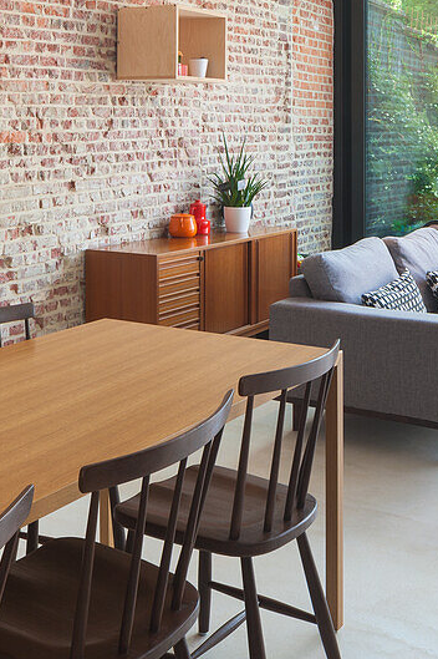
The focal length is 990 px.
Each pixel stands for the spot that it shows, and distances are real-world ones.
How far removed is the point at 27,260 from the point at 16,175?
1.47 ft

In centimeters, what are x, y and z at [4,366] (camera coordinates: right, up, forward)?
(-62, -11, 286)

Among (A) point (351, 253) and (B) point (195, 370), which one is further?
(A) point (351, 253)

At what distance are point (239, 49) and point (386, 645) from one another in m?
4.88

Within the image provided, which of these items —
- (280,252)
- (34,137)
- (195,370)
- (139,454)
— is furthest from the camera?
(280,252)

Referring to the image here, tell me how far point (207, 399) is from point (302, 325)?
7.83 ft

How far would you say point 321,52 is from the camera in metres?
8.11

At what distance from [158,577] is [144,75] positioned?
13.3 feet

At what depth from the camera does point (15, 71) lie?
4.94m

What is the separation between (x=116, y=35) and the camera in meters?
5.66

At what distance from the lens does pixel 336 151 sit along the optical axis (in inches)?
334

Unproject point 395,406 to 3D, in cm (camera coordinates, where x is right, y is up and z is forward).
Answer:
(81, -35, 464)

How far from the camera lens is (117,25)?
5.66 m

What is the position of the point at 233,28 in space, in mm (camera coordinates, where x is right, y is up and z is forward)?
(99, 2100, 6842)

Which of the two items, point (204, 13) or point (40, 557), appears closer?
point (40, 557)

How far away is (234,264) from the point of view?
6130 mm

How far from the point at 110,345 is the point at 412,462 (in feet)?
6.54

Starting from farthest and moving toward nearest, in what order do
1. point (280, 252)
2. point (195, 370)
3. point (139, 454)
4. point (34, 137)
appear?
point (280, 252) → point (34, 137) → point (195, 370) → point (139, 454)

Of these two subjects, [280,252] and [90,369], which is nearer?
[90,369]

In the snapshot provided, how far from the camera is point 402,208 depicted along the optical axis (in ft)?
27.2

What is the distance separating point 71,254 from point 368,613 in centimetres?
290

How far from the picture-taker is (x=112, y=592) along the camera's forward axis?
217 cm

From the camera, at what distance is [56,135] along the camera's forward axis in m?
5.25
